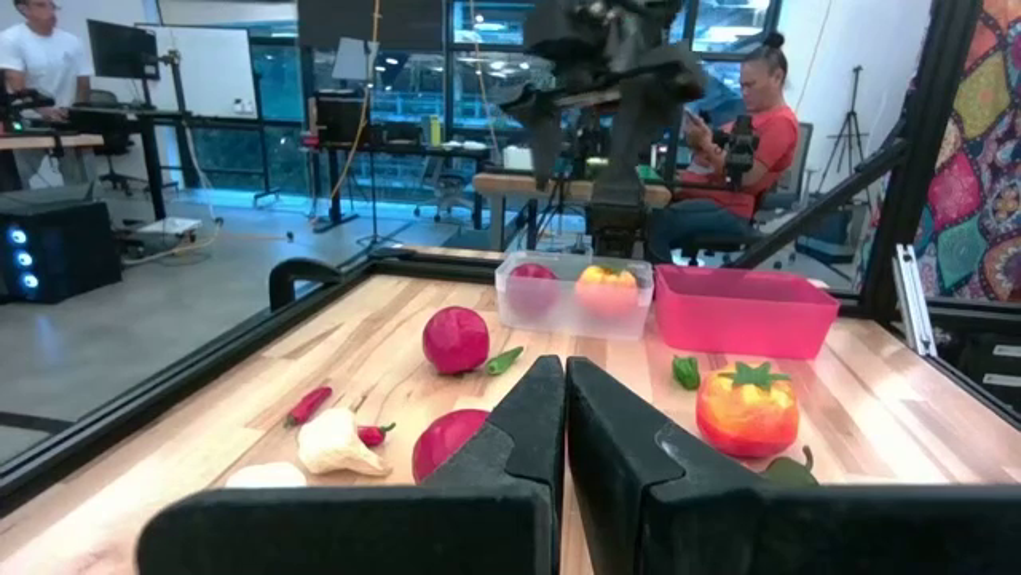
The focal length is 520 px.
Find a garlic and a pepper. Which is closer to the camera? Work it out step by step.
Garlic: at (331, 448), depth ≈ 35.1 cm
Pepper: at (316, 398), depth ≈ 44.2 cm
Compare the depths: 35.1 < 44.2
Closer: garlic
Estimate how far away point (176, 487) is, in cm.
34.0
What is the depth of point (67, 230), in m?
2.864
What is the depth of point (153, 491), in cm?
33.7
